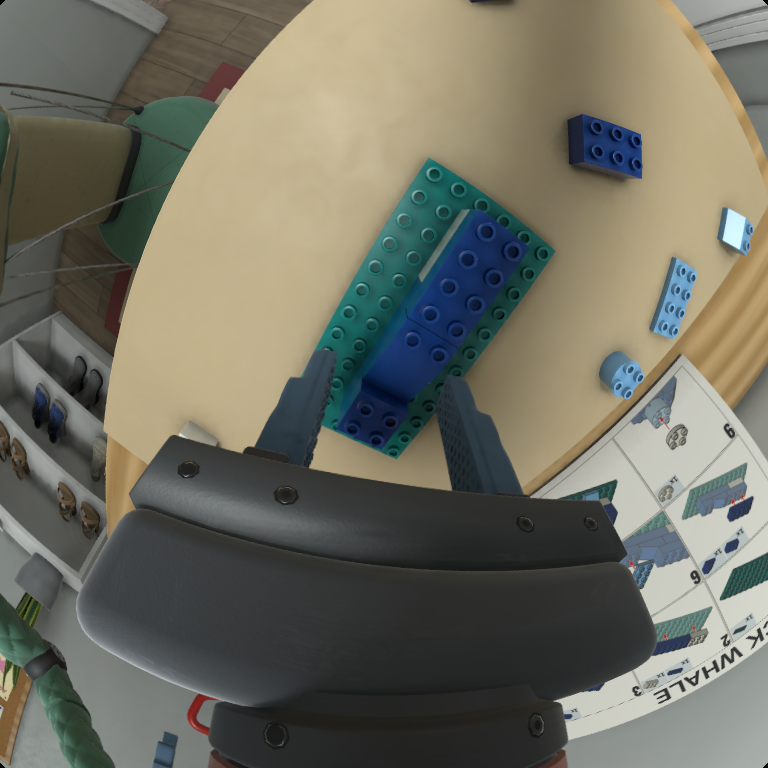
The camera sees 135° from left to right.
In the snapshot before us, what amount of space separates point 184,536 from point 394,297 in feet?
0.562

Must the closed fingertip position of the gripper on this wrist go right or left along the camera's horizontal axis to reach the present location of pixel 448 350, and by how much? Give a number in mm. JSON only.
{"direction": "right", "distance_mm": 31}

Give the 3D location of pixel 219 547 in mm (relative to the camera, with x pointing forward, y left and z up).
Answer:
(43, 26, -26)

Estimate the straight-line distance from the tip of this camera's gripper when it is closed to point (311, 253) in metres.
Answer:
0.095

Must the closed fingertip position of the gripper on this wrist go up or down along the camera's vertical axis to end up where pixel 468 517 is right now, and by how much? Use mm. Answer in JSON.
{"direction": "down", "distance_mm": 29}

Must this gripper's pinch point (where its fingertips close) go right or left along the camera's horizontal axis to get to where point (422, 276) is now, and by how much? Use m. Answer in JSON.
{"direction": "right", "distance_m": 0.019}

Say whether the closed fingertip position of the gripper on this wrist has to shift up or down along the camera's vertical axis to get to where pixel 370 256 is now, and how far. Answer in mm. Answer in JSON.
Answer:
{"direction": "up", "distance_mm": 72}

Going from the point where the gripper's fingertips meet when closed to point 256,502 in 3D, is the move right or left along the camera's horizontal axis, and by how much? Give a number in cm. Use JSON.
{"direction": "left", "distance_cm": 2.5}

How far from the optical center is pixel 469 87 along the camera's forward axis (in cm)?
12.8

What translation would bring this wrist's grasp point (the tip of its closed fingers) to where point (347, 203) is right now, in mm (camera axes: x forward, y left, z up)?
(15, 23, 103)

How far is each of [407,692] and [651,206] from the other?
0.282 m

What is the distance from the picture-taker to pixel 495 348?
0.213 metres

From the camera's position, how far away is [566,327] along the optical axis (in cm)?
20.3

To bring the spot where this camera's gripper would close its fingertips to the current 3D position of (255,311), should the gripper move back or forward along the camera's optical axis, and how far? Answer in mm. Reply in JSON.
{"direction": "forward", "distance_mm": 48}

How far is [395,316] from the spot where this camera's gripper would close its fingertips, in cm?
5.1

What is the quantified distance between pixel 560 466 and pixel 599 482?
4.5 cm

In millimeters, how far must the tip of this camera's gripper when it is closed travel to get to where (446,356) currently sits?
34

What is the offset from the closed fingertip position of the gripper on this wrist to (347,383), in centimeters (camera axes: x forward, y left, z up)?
(6.7, 2.7, -0.1)

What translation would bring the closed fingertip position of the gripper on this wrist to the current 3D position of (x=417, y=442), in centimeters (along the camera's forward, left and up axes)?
(10.1, -2.4, -4.7)

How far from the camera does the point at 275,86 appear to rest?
5.02 inches
